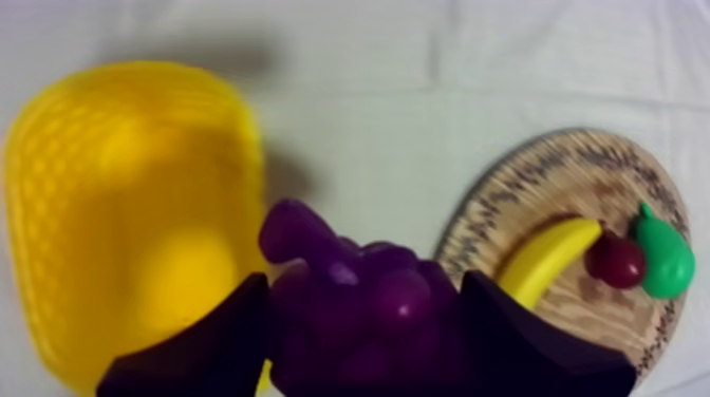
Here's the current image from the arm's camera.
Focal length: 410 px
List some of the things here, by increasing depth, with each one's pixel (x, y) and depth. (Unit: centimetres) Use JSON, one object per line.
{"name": "green toy fruit", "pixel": [670, 261], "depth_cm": 29.8}
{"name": "dark red toy fruit", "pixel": [619, 262], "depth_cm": 31.2}
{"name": "yellow toy banana", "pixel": [531, 269], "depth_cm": 31.4}
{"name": "yellow plastic basket", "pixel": [133, 190], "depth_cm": 32.1}
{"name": "round wooden plate", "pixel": [604, 176], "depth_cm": 33.9}

